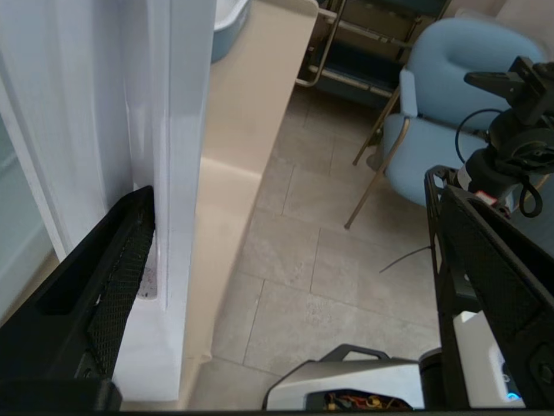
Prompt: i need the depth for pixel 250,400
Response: 1.15 metres

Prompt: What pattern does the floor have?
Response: The floor has a pattern of rectangular tiles with visible seams.

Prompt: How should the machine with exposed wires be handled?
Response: Carefully, without pulling the wires

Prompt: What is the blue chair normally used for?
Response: Sitting on

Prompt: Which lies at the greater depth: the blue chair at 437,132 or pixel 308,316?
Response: the blue chair at 437,132

